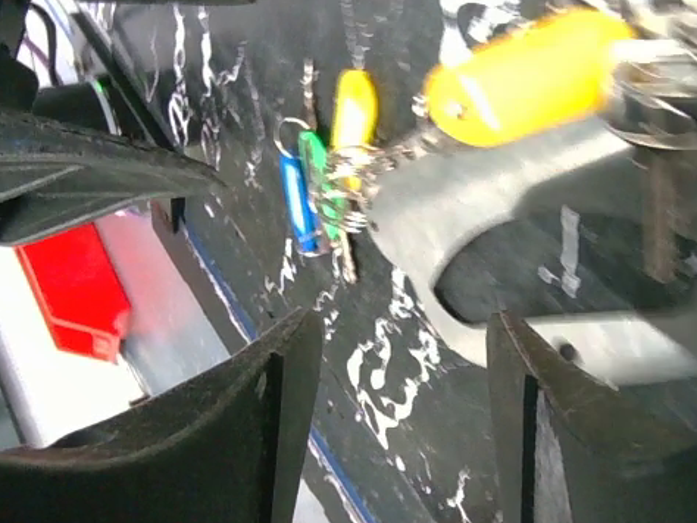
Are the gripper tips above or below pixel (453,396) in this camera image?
The gripper tips appear above pixel (453,396) in the camera image.

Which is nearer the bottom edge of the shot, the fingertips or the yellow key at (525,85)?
The fingertips are nearer the bottom of the shot than the yellow key at (525,85).

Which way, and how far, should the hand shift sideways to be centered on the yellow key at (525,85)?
About 28 millimetres to the right.

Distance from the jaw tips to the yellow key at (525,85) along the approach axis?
Still 31 millimetres.

